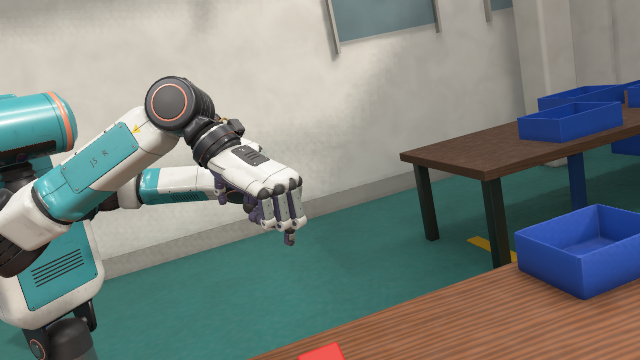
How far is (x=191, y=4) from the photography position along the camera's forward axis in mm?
4030

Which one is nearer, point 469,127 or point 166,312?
point 166,312

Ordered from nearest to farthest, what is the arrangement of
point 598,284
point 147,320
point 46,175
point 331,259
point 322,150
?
point 46,175 → point 598,284 → point 147,320 → point 331,259 → point 322,150

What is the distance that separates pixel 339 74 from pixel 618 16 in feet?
11.07

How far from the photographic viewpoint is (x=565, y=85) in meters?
4.34

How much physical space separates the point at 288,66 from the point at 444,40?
5.480 ft

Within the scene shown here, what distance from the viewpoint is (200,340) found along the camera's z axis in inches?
107.63

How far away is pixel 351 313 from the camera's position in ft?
8.73

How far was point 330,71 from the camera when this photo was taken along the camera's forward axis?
176.11 inches

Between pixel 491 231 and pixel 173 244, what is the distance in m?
2.86

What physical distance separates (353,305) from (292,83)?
2374 millimetres

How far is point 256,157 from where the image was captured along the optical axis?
0.58m

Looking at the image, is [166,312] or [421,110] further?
[421,110]

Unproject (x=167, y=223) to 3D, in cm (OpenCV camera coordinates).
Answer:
(-139.7, 39.8, 425.0)

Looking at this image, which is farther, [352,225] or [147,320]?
[352,225]

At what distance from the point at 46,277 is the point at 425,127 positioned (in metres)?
4.28

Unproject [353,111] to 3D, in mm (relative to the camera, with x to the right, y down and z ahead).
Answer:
(332, -679, 4601)

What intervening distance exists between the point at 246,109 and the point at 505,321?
363.8 centimetres

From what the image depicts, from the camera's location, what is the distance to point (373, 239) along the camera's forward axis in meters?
3.71

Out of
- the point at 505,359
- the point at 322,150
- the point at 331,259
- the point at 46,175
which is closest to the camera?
the point at 46,175

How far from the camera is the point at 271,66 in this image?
4.31 metres

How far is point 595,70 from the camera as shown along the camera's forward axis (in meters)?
5.37

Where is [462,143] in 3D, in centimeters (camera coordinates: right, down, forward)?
(99.0, -25.4, 322.4)
